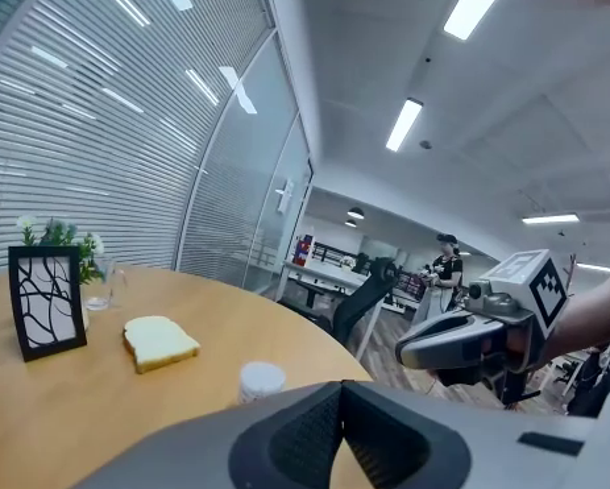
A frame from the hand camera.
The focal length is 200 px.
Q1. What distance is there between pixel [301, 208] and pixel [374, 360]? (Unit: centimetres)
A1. around 300.3 cm

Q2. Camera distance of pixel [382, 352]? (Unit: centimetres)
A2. around 201.5 cm

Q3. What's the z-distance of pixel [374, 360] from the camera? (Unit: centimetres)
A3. around 178.6 cm

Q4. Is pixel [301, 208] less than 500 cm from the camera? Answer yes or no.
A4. yes

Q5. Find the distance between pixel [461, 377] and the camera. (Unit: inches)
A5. around 5.9 in

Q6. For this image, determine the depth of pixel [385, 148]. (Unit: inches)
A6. around 140.3 in

